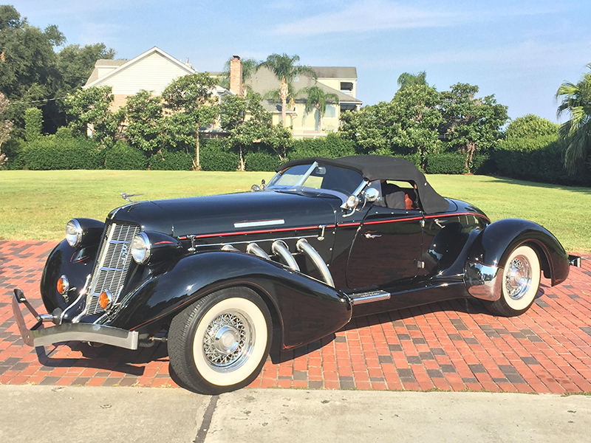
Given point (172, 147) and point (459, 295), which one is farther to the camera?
point (172, 147)

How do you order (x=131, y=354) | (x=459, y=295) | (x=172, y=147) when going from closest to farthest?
(x=131, y=354)
(x=459, y=295)
(x=172, y=147)

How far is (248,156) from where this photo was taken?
3838cm

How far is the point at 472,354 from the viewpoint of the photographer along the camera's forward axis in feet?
14.9

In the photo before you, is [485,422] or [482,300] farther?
[482,300]

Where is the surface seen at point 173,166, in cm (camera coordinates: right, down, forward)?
(-906, -408, 3812)

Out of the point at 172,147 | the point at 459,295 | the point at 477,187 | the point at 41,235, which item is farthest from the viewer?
the point at 172,147

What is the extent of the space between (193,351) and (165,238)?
876 millimetres

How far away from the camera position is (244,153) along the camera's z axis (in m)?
38.7

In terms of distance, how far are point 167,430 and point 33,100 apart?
5126 cm

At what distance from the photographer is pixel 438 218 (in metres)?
5.38

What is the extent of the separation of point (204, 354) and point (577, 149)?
25803 mm

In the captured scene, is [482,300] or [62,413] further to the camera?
[482,300]

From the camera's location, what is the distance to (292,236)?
4.52m

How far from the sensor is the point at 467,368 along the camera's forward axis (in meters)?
4.20

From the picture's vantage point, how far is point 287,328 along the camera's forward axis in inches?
153

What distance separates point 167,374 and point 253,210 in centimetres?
150

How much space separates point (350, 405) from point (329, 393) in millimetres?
228

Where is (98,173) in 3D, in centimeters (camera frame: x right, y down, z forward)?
(-1224, -296, 3200)

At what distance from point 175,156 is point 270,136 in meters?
7.15

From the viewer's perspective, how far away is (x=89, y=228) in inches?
191

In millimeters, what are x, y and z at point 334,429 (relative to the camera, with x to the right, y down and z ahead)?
(240, 1289, 3189)

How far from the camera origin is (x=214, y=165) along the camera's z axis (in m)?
38.5
